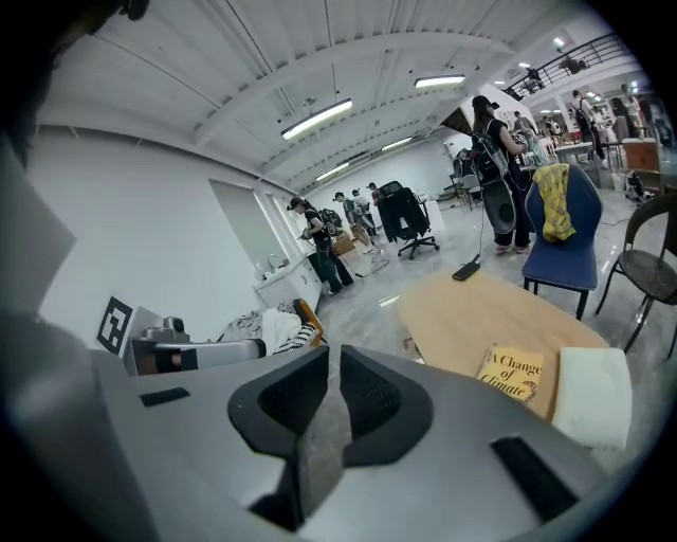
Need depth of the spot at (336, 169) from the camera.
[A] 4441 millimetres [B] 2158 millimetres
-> A
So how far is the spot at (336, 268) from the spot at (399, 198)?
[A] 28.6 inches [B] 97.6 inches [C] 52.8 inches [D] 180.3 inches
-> C
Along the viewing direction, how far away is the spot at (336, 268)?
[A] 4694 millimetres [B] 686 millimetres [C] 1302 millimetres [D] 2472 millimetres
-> D
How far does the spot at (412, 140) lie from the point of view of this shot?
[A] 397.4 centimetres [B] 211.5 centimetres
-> A
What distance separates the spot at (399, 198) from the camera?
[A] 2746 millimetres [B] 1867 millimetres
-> B
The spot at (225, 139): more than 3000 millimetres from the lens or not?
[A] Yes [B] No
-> B
